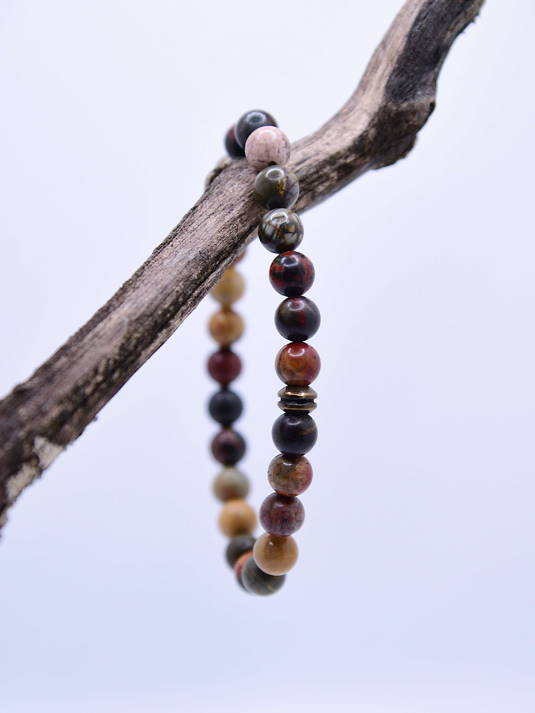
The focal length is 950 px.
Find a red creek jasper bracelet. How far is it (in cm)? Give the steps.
Location: (290, 370)
Edge pixels: (262, 595), (272, 117)
Size in pixels = √((272 − 262)² + (595 − 117)²) = 478 px
True size ≈ 8.6 cm
Distance = focal length × true size ÷ size in pixels = 950 × 8.6 ÷ 478 = 17.1 cm
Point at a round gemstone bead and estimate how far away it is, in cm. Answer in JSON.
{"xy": [292, 274], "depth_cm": 16.3}
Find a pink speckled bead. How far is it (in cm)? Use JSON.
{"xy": [267, 147], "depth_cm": 17.1}
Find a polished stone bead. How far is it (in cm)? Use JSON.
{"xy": [297, 319], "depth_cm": 16.3}
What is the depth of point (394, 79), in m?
0.181
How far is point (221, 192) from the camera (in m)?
0.173
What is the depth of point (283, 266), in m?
0.164
